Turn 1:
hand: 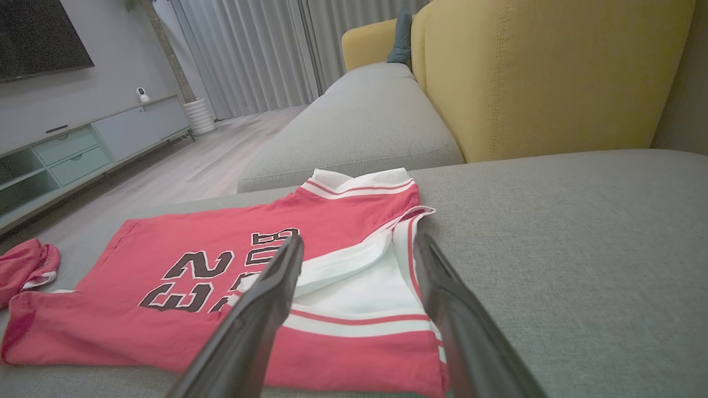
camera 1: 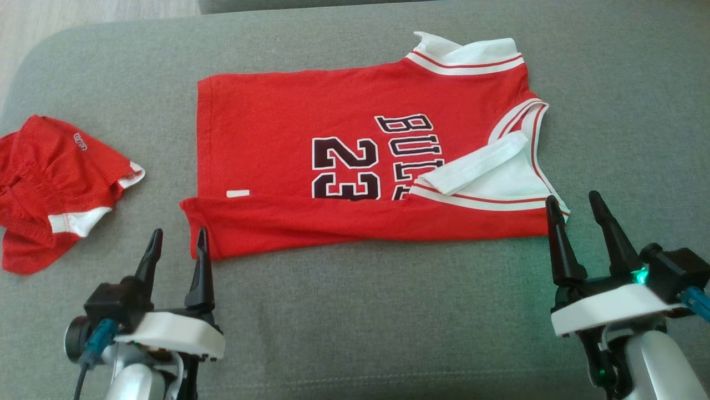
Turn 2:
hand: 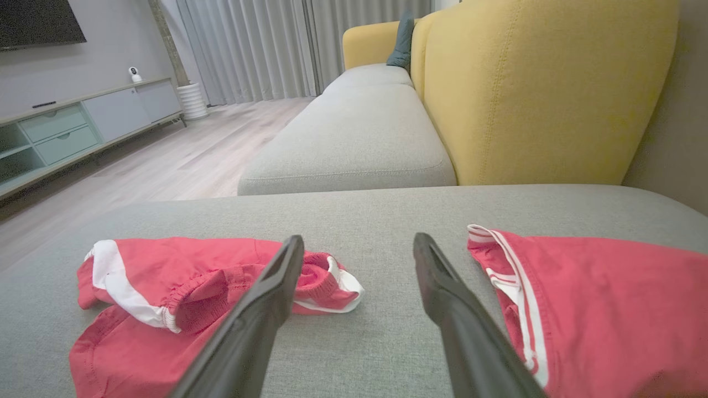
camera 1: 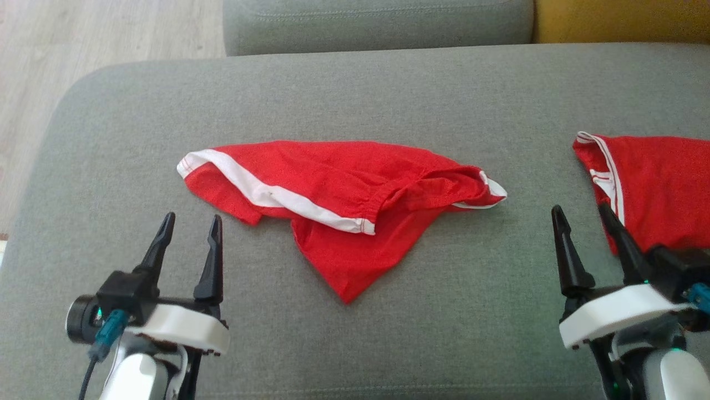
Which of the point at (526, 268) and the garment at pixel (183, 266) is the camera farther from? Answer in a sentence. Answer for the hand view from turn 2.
Of the two, the point at (526, 268) and the garment at pixel (183, 266), the farther is the garment at pixel (183, 266).

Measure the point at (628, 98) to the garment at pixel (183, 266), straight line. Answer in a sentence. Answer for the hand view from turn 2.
The straight-line distance between the point at (628, 98) and the garment at pixel (183, 266) is 71.3 cm.

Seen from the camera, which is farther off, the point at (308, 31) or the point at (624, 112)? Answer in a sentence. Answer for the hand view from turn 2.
When the point at (308, 31) and the point at (624, 112) are compared by camera distance, the farther is the point at (308, 31).

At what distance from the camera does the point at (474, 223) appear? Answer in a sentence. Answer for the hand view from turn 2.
From where the picture was taken, the point at (474, 223) is about 35.6 cm away.

